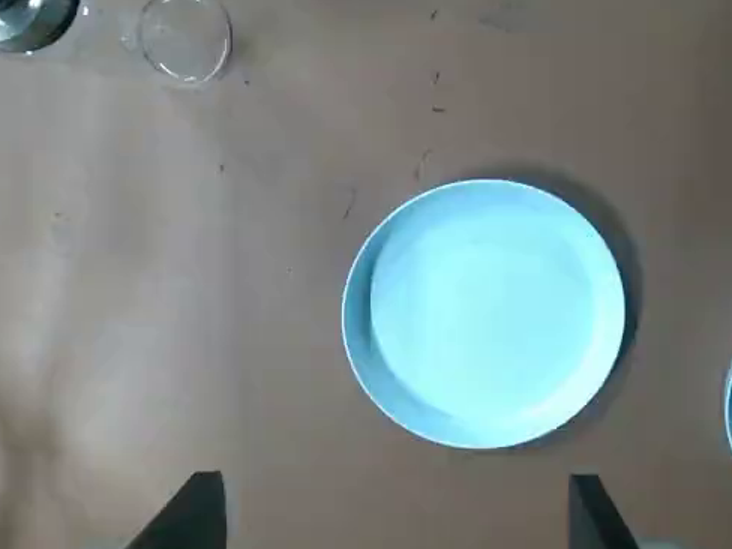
In this picture, the blue plate at x=482, y=321 is left of the gripper or right?
Answer:
right
Going 20cm along the direction the fingers point: short of the blue plate at x=482, y=321 still? True or false?
Answer:
True.
